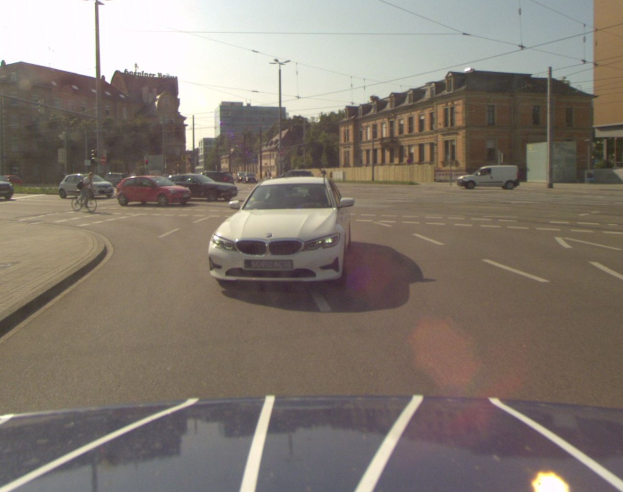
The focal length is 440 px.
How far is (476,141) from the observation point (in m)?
53.2

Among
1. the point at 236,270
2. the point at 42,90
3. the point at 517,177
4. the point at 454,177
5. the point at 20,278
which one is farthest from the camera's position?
the point at 42,90

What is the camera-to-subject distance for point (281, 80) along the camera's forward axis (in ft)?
156

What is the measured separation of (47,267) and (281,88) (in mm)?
44086

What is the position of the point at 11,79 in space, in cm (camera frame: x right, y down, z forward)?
(-4587, -2520, 5944)

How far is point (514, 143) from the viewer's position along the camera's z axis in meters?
55.1

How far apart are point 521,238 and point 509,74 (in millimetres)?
55273

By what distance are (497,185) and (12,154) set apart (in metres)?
66.1

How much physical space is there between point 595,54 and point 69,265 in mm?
79543

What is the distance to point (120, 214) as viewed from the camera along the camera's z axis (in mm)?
17503

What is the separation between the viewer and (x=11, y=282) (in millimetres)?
6397

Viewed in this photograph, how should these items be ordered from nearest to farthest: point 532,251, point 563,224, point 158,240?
point 532,251 → point 158,240 → point 563,224

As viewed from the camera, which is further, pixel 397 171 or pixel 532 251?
pixel 397 171

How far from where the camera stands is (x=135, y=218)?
627 inches

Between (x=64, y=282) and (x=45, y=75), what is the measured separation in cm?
7587

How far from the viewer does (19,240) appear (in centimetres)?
1099

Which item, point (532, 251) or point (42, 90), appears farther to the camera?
point (42, 90)

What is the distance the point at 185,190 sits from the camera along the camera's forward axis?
66.6 ft

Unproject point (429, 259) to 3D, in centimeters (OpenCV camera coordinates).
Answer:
(209, 18, 831)

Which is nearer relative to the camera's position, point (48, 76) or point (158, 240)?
point (158, 240)

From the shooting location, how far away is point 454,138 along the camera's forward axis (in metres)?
55.1

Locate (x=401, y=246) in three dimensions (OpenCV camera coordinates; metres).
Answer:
(1.85, -0.05, 9.56)

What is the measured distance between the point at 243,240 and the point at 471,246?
5760mm
